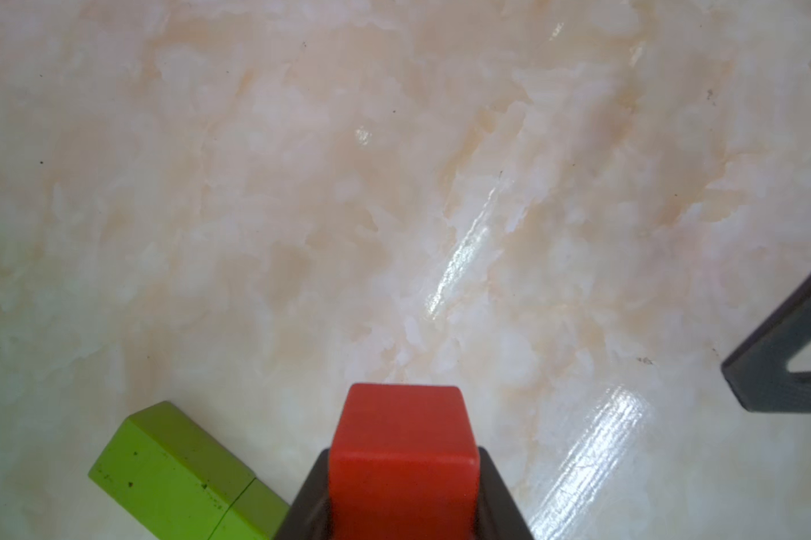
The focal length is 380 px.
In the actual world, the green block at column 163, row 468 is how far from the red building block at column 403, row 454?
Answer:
Best guess: 0.15 m.
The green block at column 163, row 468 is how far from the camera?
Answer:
0.17 m.
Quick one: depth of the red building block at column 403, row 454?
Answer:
I'd estimate 0.07 m.
